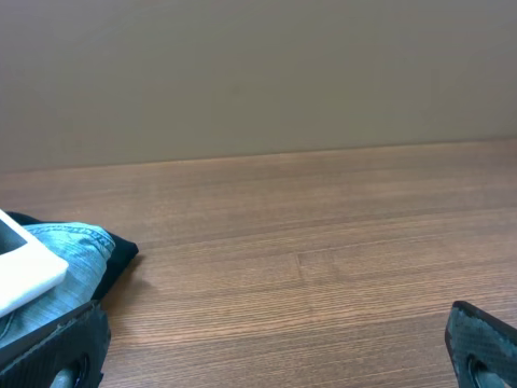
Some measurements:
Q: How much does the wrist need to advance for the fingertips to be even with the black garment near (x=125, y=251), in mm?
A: approx. 221 mm
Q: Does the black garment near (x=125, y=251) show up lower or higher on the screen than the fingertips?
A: higher
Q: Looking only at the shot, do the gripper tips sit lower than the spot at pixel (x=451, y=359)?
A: no
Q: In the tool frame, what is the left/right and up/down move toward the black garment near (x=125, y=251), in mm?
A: left: 157 mm, down: 135 mm
